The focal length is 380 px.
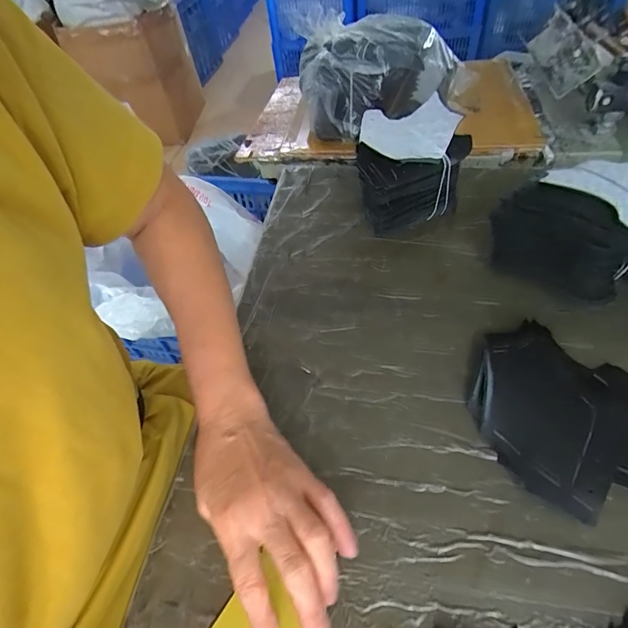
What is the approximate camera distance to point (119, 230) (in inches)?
11.46

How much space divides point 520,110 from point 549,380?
1.662 feet

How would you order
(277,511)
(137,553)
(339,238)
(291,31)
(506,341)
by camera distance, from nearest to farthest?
1. (277,511)
2. (137,553)
3. (506,341)
4. (339,238)
5. (291,31)

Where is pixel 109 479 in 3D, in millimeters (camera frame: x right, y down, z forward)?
(-128, 103, 236)

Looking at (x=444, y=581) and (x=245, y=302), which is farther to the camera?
(x=245, y=302)

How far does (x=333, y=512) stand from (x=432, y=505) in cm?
8.2

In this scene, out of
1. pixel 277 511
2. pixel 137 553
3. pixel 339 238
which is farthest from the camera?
pixel 339 238

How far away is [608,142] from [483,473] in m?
0.54

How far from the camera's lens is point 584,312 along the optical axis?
14.11 inches

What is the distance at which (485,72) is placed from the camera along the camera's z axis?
2.375ft

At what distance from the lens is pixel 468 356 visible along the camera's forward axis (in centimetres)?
35.3

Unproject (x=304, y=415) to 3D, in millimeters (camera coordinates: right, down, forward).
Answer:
(-8, 88, 327)

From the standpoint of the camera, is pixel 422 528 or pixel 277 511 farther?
pixel 422 528

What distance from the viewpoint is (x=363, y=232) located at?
46.3 cm

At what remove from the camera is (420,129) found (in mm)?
412

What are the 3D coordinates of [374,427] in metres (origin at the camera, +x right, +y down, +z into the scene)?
(0.051, 0.096, 0.318)

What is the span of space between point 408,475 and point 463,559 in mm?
63

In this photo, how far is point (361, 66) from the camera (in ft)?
1.77

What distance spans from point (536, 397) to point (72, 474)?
0.32 m

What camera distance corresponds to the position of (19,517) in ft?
0.57

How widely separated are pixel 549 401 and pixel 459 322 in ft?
0.35

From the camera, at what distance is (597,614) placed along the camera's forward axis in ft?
0.78

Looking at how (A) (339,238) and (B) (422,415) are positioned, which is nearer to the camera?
(B) (422,415)
